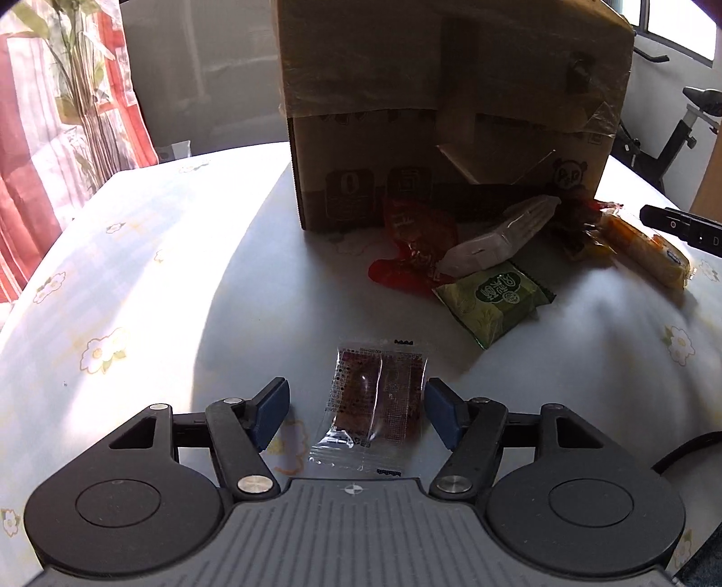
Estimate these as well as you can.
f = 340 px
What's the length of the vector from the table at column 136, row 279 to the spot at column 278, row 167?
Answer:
about 8.1 inches
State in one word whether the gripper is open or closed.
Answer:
open
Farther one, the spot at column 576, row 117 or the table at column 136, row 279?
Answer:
the table at column 136, row 279
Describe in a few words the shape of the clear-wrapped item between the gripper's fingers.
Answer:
flat and rectangular
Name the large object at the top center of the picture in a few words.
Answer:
a brown cardboard box
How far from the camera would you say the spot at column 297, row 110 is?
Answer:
about 7.4 inches
